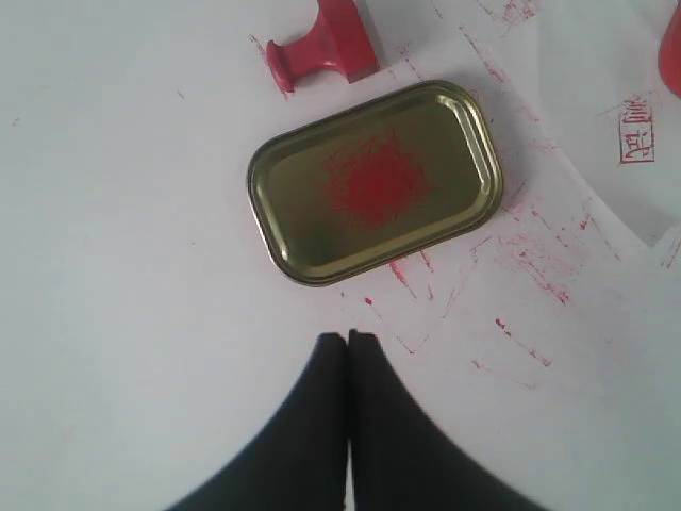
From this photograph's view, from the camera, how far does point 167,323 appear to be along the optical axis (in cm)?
28.8

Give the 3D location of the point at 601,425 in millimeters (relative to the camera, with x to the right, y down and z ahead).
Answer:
(149, 110, 302)

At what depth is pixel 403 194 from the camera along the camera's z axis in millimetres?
294

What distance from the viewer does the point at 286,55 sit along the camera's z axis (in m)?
0.282

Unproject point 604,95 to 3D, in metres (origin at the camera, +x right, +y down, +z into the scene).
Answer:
(0.150, -0.077, 0.300)

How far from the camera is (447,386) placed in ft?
0.973

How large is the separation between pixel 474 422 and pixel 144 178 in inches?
8.99

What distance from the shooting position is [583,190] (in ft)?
0.985

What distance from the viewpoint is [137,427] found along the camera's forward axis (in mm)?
286

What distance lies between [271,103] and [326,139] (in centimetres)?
3.6

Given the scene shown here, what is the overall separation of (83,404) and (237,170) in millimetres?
151

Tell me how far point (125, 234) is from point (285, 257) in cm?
8.8

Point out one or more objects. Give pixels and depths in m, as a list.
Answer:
- stamp (325, 48): 0.278 m

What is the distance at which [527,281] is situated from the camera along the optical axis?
30.0 centimetres

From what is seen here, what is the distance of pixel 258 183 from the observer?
287 mm
